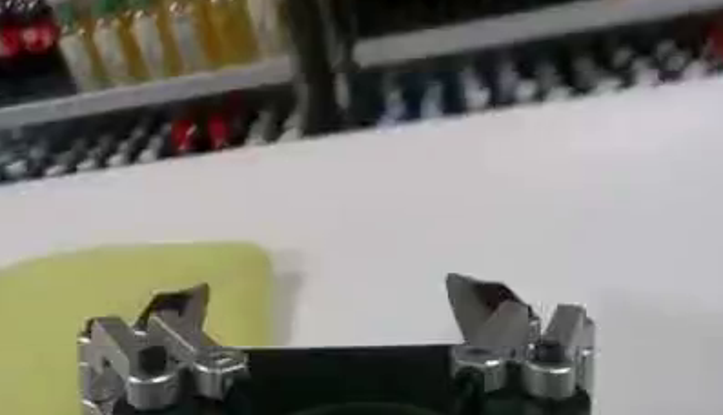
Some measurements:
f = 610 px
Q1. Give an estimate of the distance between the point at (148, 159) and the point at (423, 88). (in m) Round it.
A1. roughly 0.56 metres

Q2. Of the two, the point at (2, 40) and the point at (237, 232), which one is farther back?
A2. the point at (2, 40)

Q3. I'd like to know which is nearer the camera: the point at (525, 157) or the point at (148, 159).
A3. the point at (525, 157)

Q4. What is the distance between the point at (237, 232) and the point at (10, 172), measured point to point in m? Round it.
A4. roughly 0.96 metres

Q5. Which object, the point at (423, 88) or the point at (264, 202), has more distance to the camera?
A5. the point at (423, 88)

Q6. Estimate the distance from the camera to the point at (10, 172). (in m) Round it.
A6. roughly 1.17 metres

